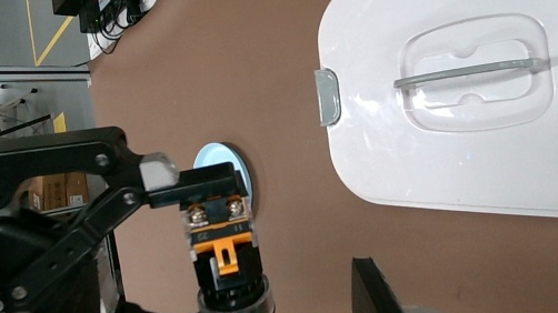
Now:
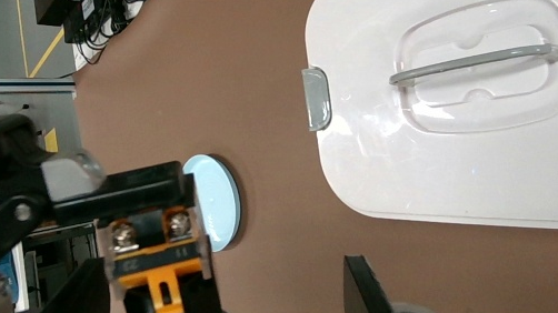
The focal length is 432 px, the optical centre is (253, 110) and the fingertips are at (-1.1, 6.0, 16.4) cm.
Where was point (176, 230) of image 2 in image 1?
[234, 212]
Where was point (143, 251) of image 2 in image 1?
[211, 226]
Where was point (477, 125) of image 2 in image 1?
[469, 125]
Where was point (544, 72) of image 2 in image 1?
[528, 81]
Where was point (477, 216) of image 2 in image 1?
[468, 204]
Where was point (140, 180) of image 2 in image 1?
[208, 176]
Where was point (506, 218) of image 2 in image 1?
[494, 206]
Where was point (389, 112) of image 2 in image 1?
[393, 111]
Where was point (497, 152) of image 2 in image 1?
[486, 149]
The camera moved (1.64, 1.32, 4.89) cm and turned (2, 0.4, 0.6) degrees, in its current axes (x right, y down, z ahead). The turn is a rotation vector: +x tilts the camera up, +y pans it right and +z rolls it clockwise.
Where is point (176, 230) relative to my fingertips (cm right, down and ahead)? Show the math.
In image 1: (234, 212)
Lens distortion: small
Without the rotation = (234, 212) rotated by (-2, -0.4, -0.6) degrees = (232, 228)
Parallax in x = 232 − 176 = 56 px
Pixels from centre = 232 − 253 = -21 px
Depth = (focal length × move right − pixels from centre × move ahead) ÷ parallax = (432 × 1.64 − (-21) × 4.89) ÷ 56 = (708.48 − (-102.69)) ÷ 56 = 811.17 ÷ 56 = 14.5 cm
Right of the camera = (x − centre x) × depth ÷ focal length = (176 − 253) × 14.5 ÷ 432 = -2.6 cm
Down from the camera = (y − centre y) × depth ÷ focal length = (230 − 110) × 14.5 ÷ 432 = 4.0 cm
Offset = (right, down, depth) − fingertips = (-2.6, 4.0, 14.5) − (-1.1, 6.0, 16.4) = (-1.5, -2.0, -1.9) cm
Between the fingers? no
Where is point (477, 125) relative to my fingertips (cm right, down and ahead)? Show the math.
In image 1: (469, 125)
Lens distortion: small
Without the rotation = (469, 125) rotated by (-2, -0.4, -0.6) degrees = (466, 138)
Parallax in y = 138 − 125 = 13 px
Pixels from centre = 138 − 110 = 28 px
Depth = (focal length × move down − pixels from centre × move ahead) ÷ parallax = (432 × 1.32 − 28 × 4.89) ÷ 13 = (570.24 − 136.92) ÷ 13 = 433.32 ÷ 13 = 33.3 cm
Right of the camera = (x − centre x) × depth ÷ focal length = (477 − 253) × 33.3 ÷ 432 = 17.3 cm
Down from the camera = (y − centre y) × depth ÷ focal length = (125 − 110) × 33.3 ÷ 432 = 1.2 cm
Offset = (right, down, depth) − fingertips = (17.3, 1.2, 33.3) − (-1.1, 6.0, 16.4) = (18.4, -4.8, 16.9) cm
Between the fingers? no
